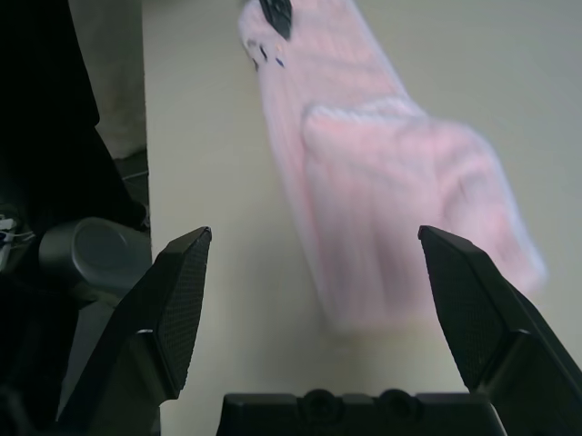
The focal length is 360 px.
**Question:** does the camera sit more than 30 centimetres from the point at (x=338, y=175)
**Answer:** no

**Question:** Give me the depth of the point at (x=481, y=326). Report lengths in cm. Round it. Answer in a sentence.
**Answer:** It's about 9 centimetres away.

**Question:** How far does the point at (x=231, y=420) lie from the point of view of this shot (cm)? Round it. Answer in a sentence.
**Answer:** It's about 6 centimetres away.

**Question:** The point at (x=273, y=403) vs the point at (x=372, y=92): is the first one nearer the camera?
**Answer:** yes

